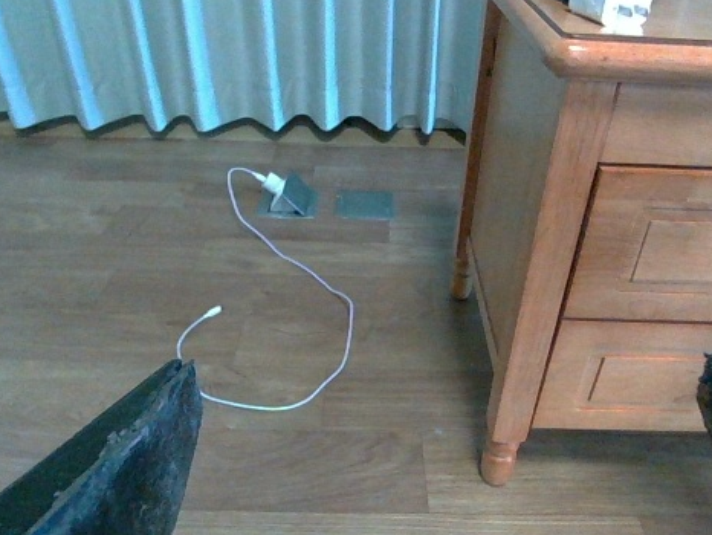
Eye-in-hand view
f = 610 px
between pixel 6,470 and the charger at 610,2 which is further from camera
I think pixel 6,470.
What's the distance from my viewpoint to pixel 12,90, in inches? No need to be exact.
Approximately 58 in.
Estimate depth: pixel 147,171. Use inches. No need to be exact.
The camera is 55 in from pixel 147,171.
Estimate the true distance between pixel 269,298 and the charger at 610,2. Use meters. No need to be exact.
approx 0.72 m
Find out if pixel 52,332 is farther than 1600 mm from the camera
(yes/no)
no
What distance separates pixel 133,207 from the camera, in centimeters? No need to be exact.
126 cm.
